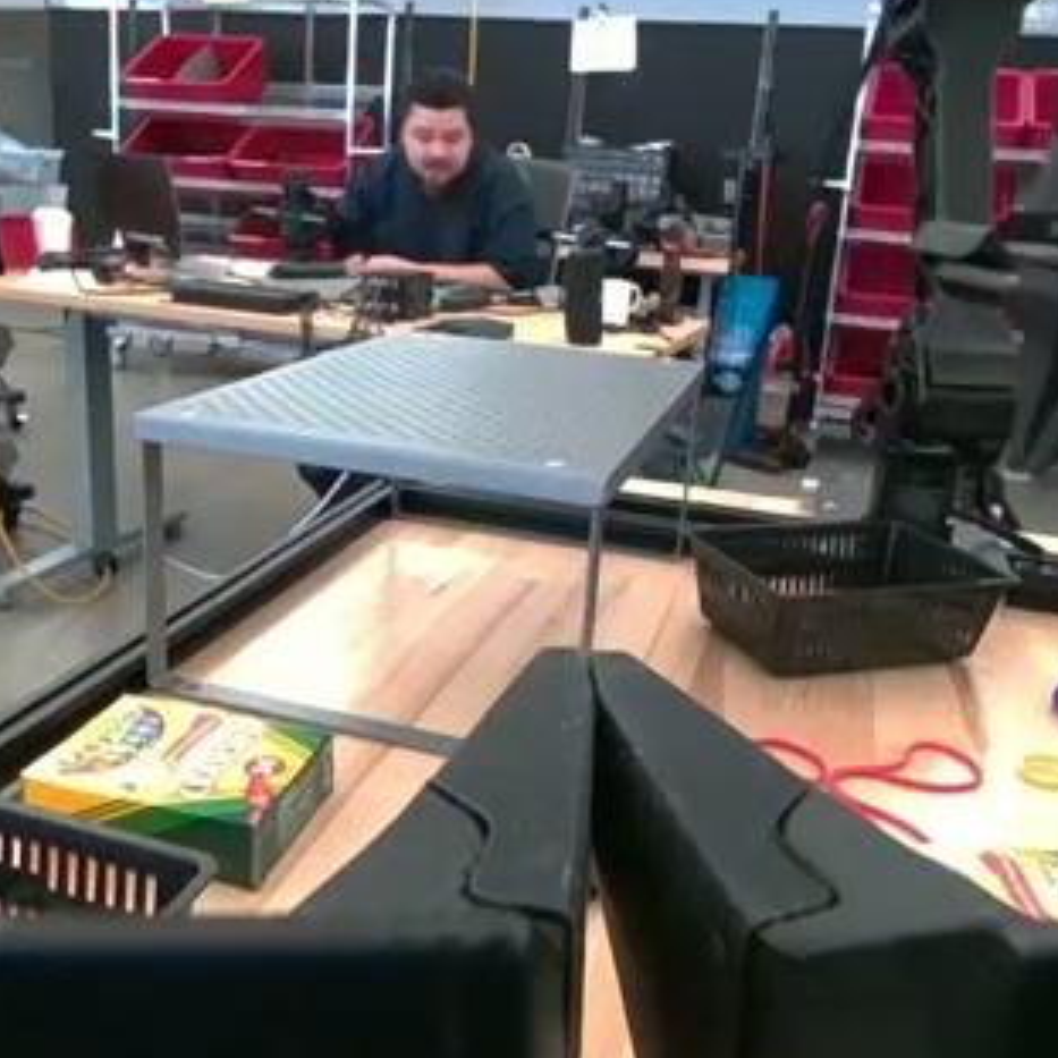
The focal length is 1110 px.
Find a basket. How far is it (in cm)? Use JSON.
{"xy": [794, 610], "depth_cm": 57.9}
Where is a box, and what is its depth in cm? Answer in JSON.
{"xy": [182, 773], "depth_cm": 41.4}
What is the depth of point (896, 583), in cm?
72.2
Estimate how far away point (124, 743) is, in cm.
43.3
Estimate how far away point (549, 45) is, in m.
4.107
